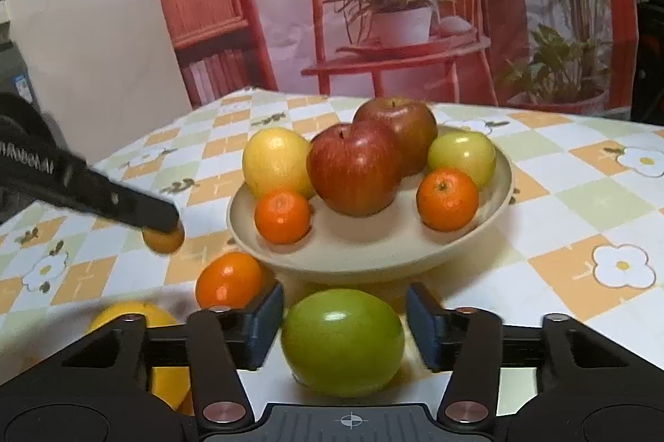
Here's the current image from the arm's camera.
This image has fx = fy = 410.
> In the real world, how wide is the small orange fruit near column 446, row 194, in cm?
3.7
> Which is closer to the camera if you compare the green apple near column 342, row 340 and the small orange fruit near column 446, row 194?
green apple
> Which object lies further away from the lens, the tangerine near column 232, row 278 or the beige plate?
beige plate
